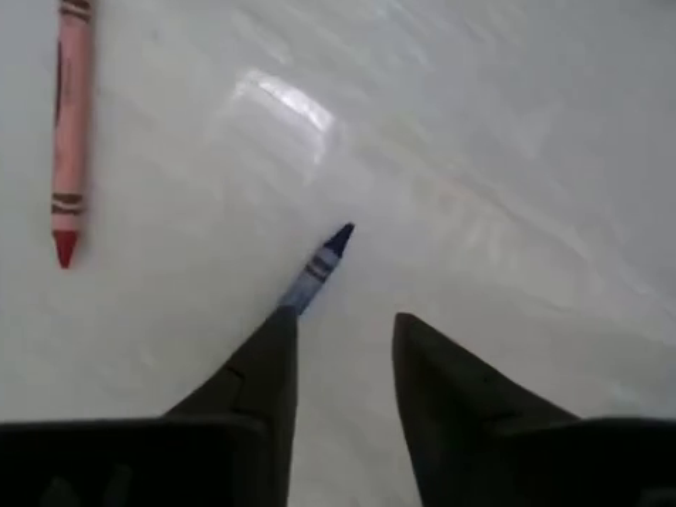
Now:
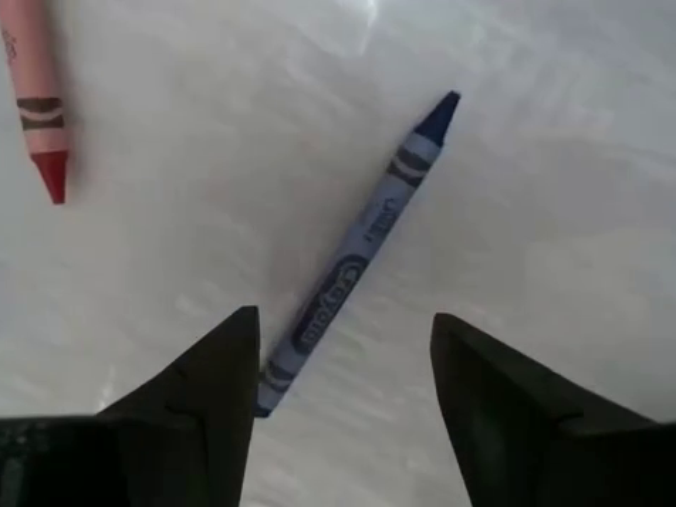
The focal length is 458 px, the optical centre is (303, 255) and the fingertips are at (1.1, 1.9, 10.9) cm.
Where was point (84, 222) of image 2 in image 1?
[79, 286]
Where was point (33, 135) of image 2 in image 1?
[57, 218]
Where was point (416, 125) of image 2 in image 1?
[326, 242]
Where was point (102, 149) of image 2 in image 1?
[106, 235]
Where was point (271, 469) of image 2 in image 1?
out of view
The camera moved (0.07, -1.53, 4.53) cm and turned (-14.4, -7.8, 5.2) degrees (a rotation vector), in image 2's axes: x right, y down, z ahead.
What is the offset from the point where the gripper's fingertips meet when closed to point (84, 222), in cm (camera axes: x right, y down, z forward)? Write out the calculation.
Same point in image 1: (79, 286)
Lens distortion: small
Without the rotation = (79, 286) rotated by (14.4, 7.8, -5.2) degrees = (149, 188)
Shift in x = 149 − 84 = 65 px
Pixels from centre = 149 − 303 = -154 px
Depth = (focal length × move right − pixels from centre × move ahead) ÷ shift = (458 × 0.07 − (-154) × 4.53) ÷ 65 = (32.06 − (-697.62)) ÷ 65 = 729.68 ÷ 65 = 11.2 cm
Right of the camera = (x − centre x) × depth ÷ focal length = (84 − 303) × 11.2 ÷ 458 = -5.4 cm
Down from the camera = (y − centre y) × depth ÷ focal length = (222 − 255) × 11.2 ÷ 458 = -0.8 cm
From the fingertips = (right, down, depth) − fingertips = (-5.4, -0.8, 11.2) − (1.1, 1.9, 10.9) = (-6.5, -2.7, 0.3) cm
Between the fingers? no
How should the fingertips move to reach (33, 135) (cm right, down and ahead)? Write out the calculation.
Same point in image 1: (57, 218)
Lens distortion: small
Without the rotation = (57, 218) rotated by (14.4, 7.8, -5.2) degrees = (116, 123)
Shift in x = 116 − 33 = 83 px
Pixels from centre = 116 − 303 = -187 px
Depth = (focal length × move right − pixels from centre × move ahead) ÷ shift = (458 × 0.07 − (-187) × 4.53) ÷ 83 = (32.06 − (-847.11)) ÷ 83 = 879.17 ÷ 83 = 10.6 cm
Right of the camera = (x − centre x) × depth ÷ focal length = (33 − 303) × 10.6 ÷ 458 = -6.2 cm
Down from the camera = (y − centre y) × depth ÷ focal length = (135 − 255) × 10.6 ÷ 458 = -2.8 cm
From the fingertips = (right, down, depth) − fingertips = (-6.2, -2.8, 10.6) − (1.1, 1.9, 10.9) = (-7.3, -4.7, -0.3) cm
Between the fingers? no
